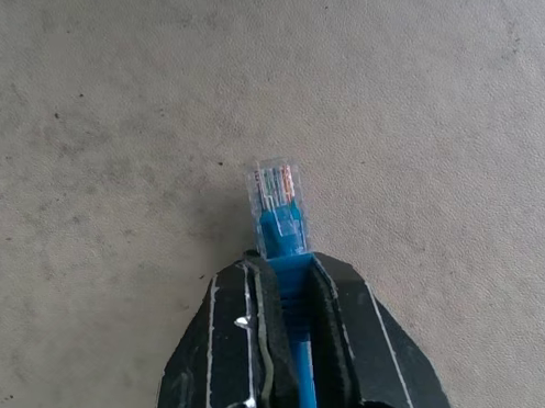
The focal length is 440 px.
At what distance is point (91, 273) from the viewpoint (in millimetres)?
101

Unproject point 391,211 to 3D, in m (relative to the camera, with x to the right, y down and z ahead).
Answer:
(0.030, 0.002, 0.113)

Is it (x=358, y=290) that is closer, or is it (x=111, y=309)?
(x=358, y=290)

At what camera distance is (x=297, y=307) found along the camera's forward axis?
0.09m

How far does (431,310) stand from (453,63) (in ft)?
0.22

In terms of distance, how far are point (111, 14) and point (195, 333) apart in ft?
0.29

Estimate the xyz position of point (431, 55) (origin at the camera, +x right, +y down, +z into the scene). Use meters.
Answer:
(0.042, -0.040, 0.121)

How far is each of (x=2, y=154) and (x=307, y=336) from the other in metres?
0.09

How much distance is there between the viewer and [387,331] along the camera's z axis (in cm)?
6.9

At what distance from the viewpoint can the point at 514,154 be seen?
118 mm

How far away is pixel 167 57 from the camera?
112mm

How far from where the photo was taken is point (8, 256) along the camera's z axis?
0.10 metres

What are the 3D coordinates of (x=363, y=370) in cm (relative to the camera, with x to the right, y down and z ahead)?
(1.3, 2.4, 6.2)

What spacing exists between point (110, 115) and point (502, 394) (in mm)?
119

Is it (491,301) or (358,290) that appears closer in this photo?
(358,290)

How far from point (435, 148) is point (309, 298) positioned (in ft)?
0.19

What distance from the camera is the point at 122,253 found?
10.3cm

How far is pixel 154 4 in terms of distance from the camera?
114mm

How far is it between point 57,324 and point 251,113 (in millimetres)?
71

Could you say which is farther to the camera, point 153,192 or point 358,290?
point 153,192

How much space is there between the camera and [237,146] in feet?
0.37
